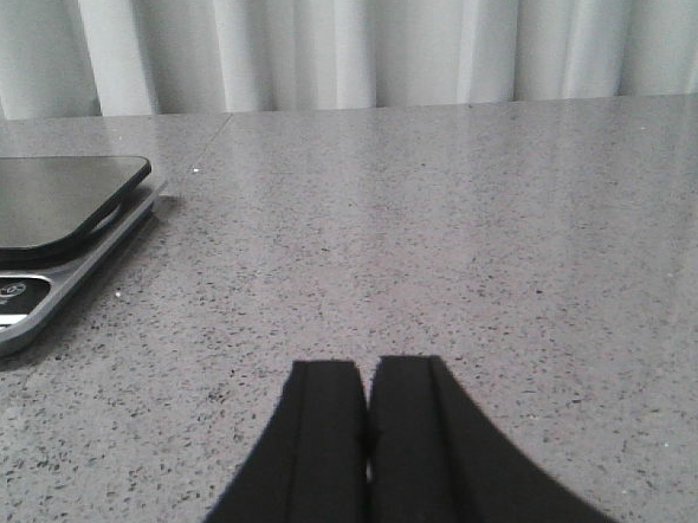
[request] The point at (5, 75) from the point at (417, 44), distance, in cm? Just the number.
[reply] 47
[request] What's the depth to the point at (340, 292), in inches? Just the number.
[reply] 12
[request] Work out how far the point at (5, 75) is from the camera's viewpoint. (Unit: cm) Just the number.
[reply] 67
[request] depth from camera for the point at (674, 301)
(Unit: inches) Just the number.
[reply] 12
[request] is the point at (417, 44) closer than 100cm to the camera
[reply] Yes
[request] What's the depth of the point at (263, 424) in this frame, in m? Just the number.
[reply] 0.23
